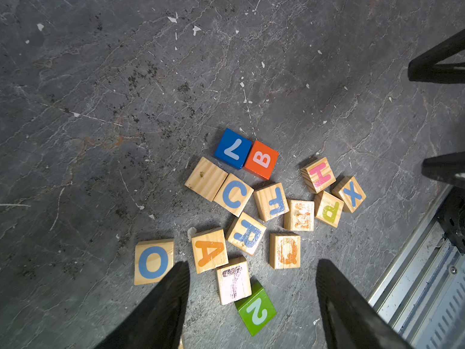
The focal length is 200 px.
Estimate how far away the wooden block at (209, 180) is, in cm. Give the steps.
Actual size ≈ 2.8 cm
Edge pixels: (193, 170), (219, 187)
Size in pixels = √((219 - 193)² + (187 - 170)²) = 31 px
Distance = focal length × actual size / size in pixels = 200 × 2.8 / 31 = 18.1 cm
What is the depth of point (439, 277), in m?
0.280
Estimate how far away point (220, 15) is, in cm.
22.8
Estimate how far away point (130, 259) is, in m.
0.176
